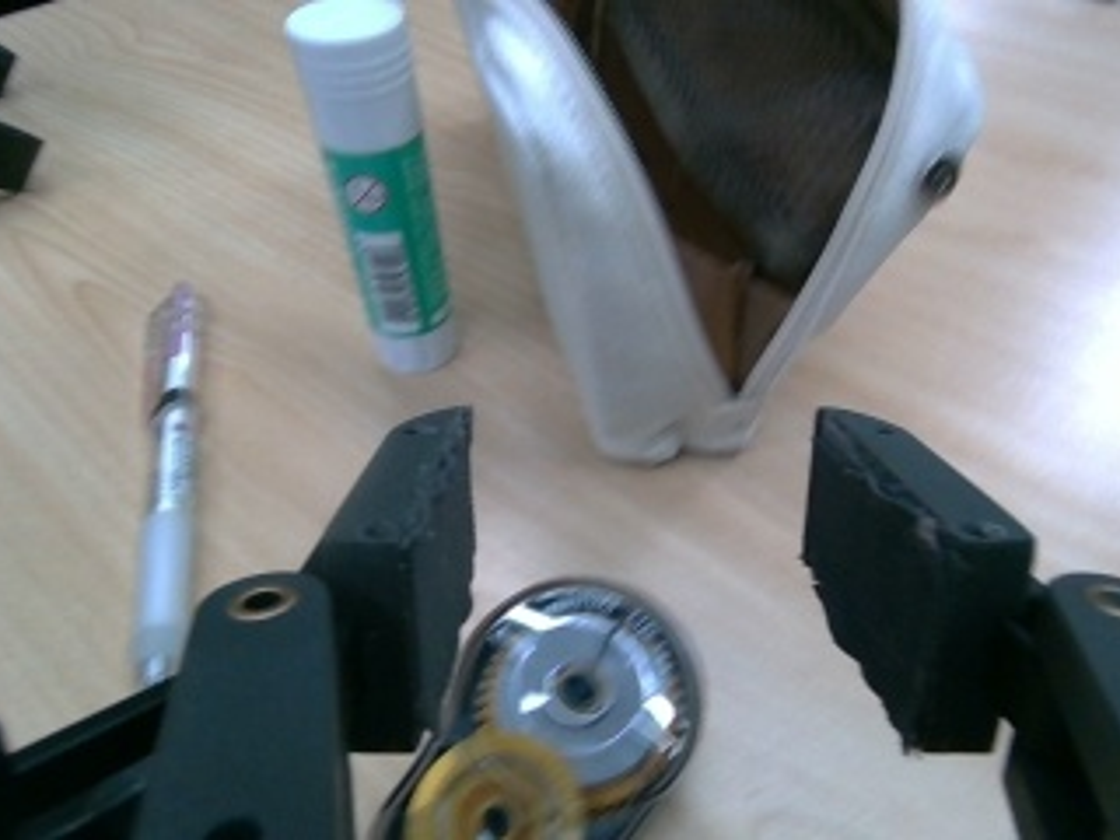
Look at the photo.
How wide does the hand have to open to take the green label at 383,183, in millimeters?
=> about 22 millimeters
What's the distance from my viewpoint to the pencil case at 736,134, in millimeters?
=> about 190 millimeters
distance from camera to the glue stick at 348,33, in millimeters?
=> about 157 millimeters
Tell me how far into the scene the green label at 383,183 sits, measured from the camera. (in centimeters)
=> about 17.8 centimeters
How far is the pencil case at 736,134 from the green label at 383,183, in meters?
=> about 0.088 meters
